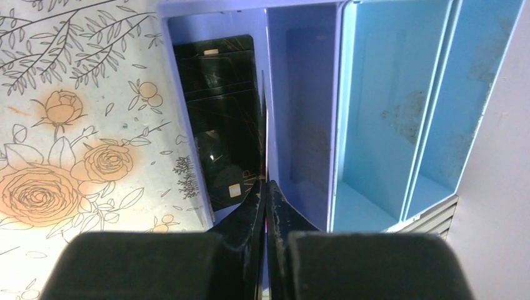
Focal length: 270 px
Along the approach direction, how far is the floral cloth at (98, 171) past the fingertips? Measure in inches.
0.7 inches
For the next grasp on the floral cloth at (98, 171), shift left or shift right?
left
